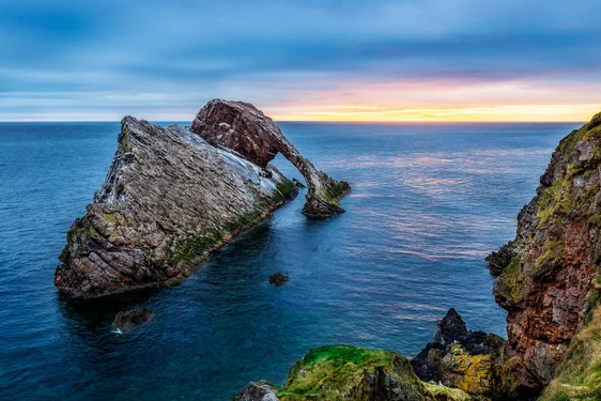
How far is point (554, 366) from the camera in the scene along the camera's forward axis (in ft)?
90.7

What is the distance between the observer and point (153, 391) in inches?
1489

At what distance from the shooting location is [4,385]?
127 ft

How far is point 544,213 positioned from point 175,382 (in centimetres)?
3163

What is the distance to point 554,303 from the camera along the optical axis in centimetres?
2883

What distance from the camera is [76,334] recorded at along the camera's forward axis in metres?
47.1

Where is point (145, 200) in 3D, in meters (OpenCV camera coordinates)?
(-22.13, 0.00, 67.17)

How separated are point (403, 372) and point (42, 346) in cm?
3650

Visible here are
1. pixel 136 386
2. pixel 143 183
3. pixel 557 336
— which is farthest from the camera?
pixel 143 183

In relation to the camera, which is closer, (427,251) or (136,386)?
(136,386)

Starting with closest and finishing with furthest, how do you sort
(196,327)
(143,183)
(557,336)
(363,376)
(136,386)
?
(363,376) < (557,336) < (136,386) < (196,327) < (143,183)

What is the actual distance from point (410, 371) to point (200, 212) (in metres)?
55.6

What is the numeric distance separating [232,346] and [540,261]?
28.4 m

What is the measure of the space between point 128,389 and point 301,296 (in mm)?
22792

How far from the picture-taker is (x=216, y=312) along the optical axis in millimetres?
51590

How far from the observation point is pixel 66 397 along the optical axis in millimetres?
37257

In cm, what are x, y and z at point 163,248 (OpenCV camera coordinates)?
(-1842, 646, 6289)

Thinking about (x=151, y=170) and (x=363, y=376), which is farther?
(x=151, y=170)

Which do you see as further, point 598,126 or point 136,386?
point 136,386

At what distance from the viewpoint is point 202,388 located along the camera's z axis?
38.2 meters

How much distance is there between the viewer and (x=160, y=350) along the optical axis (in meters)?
44.0

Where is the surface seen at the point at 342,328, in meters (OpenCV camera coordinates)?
(4.32, 13.12, 47.69)

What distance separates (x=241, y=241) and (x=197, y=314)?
26.4m
